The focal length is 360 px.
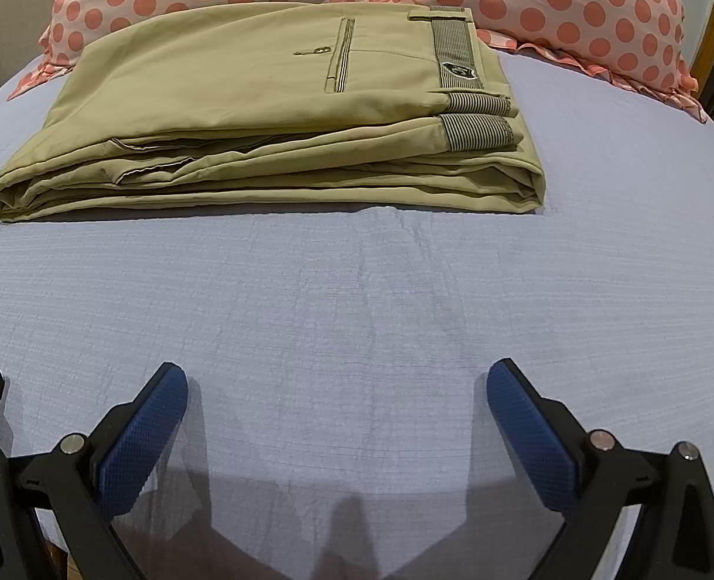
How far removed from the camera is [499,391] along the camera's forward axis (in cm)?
10.3

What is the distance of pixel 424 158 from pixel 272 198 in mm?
70

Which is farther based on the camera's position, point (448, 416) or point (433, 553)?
point (448, 416)

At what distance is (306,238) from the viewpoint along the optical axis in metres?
0.143

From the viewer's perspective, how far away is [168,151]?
14.3 cm

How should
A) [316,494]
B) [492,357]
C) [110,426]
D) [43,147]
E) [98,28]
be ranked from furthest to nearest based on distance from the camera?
1. [98,28]
2. [43,147]
3. [492,357]
4. [316,494]
5. [110,426]

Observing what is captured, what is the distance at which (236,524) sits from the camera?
8.8 cm

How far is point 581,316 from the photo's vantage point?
0.424 feet

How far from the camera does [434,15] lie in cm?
22.9

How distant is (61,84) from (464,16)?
0.427 meters

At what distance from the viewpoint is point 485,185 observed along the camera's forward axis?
6.17 inches

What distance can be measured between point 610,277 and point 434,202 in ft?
0.306

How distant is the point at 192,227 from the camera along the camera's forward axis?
14.4 cm

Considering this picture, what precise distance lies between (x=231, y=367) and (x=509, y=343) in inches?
3.87

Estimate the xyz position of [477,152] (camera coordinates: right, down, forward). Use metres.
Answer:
(0.055, -0.061, 0.149)

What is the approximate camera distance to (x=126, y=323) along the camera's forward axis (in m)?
0.119

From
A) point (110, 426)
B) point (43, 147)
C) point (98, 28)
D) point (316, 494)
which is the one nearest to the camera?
point (110, 426)

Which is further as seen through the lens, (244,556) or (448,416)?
(448,416)

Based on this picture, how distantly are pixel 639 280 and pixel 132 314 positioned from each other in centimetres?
22.9

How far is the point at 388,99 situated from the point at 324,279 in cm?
8.5

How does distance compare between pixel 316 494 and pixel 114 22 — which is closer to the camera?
pixel 316 494

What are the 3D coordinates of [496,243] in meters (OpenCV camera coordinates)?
(0.060, -0.019, 0.146)

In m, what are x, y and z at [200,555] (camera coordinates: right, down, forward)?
(-0.046, 0.083, 0.081)
